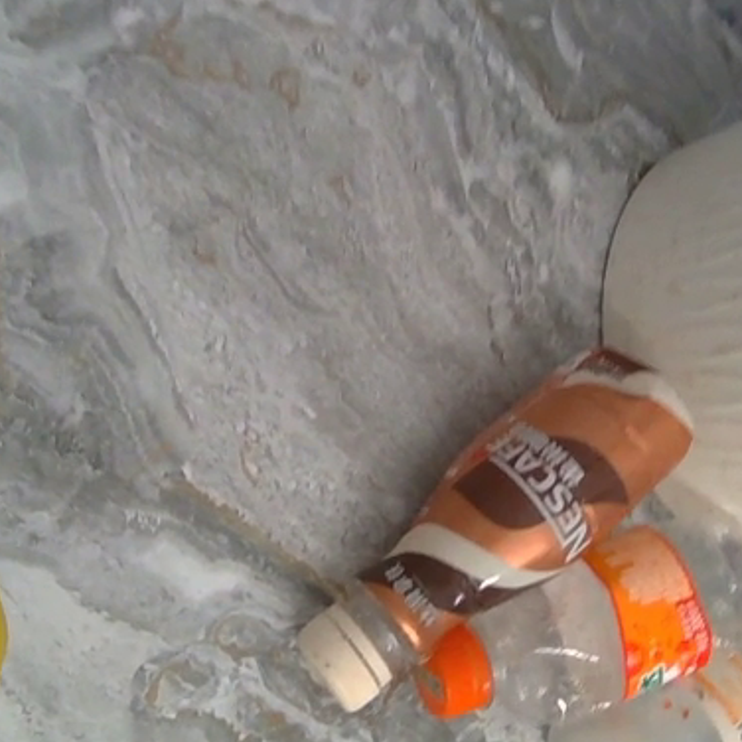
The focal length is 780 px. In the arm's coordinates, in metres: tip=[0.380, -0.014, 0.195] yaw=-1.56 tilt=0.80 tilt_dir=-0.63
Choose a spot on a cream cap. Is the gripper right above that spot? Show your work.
Cream cap: pixel (348, 652)
Spot straight below the gripper: (88, 514)
Offset right in the image ≈ 0.079 m
Offset up in the image ≈ -0.046 m
Image right, in the arm's axes = (cos(yaw), sin(yaw)) = (cos(-1.56), sin(-1.56)) = (0.011, -1.000)
Image up, in the arm's axes = (-sin(yaw), cos(yaw)) = (1.000, 0.011)
Move = offset right * image right + offset up * image up = 0.079 * (0.011, -1.000) + (-0.046) * (1.000, 0.011) = (-0.045, -0.080) m
Goal = tip + move = (0.380, -0.014) + (-0.045, -0.080) = (0.335, -0.094) m
Distance to move = sqrt((-0.045)^2 + (-0.080)^2) = 0.092 m
Lined up (within 0.02 m)? 0.092 >= 0.02, so no
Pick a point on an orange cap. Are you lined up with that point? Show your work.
Orange cap: pixel (458, 669)
Spot straight below the gripper: (88, 514)
Offset right in the image ≈ 0.121 m
Offset up in the image ≈ -0.056 m
Image right, in the arm's axes = (cos(yaw), sin(yaw)) = (cos(-1.56), sin(-1.56)) = (0.011, -1.000)
Image up, in the arm's axes = (-sin(yaw), cos(yaw)) = (1.000, 0.011)
Move = offset right * image right + offset up * image up = 0.121 * (0.011, -1.000) + (-0.056) * (1.000, 0.011) = (-0.055, -0.122) m
Goal = tip + move = (0.380, -0.014) + (-0.055, -0.122) = (0.325, -0.136) m
Distance to move = sqrt((-0.055)^2 + (-0.122)^2) = 0.134 m
Lined up (within 0.02 m)? 0.134 >= 0.02, so no
